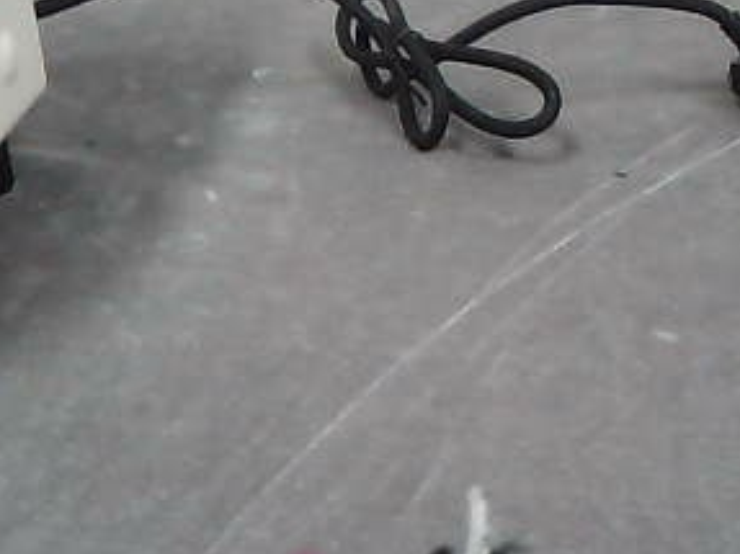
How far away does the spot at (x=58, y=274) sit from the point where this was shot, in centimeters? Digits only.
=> 41.2
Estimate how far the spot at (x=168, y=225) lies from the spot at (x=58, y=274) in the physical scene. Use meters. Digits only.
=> 0.050
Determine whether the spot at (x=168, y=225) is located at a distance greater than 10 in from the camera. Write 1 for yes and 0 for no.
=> 1
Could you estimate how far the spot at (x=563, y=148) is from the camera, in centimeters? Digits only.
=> 51.0
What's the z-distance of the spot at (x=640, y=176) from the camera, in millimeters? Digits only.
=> 487
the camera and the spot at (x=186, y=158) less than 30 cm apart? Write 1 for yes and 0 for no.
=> 0
